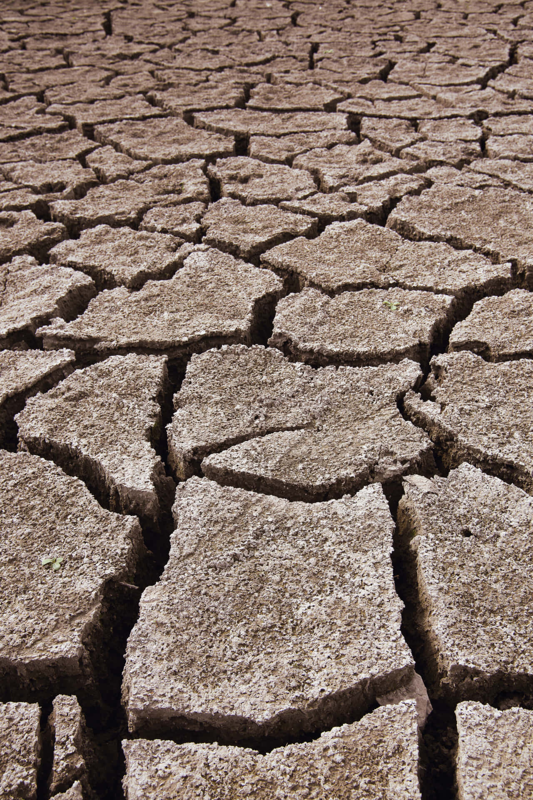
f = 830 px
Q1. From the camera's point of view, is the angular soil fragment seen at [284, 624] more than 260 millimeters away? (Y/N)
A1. Y

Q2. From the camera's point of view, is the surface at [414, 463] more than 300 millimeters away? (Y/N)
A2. Y

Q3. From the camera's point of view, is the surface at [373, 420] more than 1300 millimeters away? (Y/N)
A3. N

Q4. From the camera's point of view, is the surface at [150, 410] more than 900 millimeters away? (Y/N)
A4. N

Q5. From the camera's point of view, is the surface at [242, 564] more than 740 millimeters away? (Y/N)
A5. N

